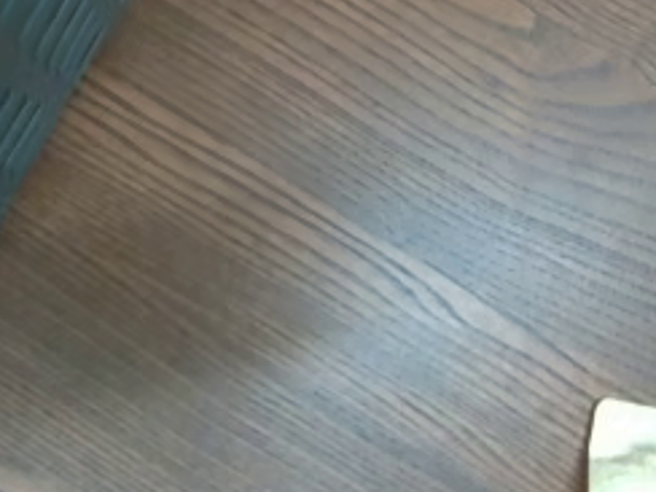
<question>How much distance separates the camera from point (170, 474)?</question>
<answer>~383 millimeters</answer>
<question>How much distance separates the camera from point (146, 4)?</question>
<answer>~375 millimeters</answer>
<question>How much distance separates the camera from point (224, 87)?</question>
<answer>~379 millimeters</answer>
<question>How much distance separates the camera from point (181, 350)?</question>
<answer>~382 millimeters</answer>
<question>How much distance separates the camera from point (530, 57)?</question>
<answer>~390 millimeters</answer>
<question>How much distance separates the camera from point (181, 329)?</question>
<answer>~381 millimeters</answer>
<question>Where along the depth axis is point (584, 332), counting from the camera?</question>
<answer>~396 millimeters</answer>
